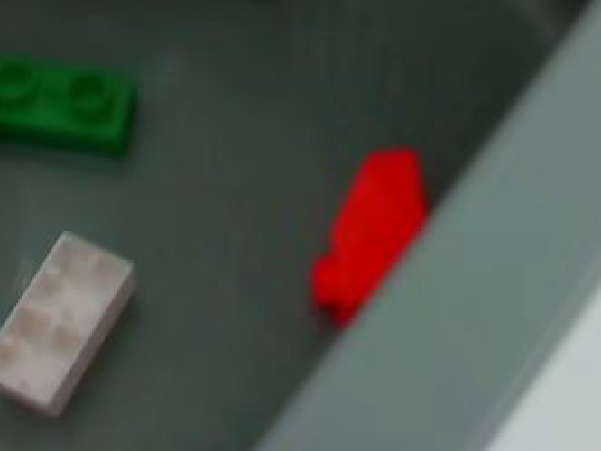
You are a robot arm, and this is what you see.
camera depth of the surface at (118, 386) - 8.6in.
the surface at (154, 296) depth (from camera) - 8.9in.
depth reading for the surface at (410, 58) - 9.9in.
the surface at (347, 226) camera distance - 8.7in.
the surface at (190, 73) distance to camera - 9.8in.
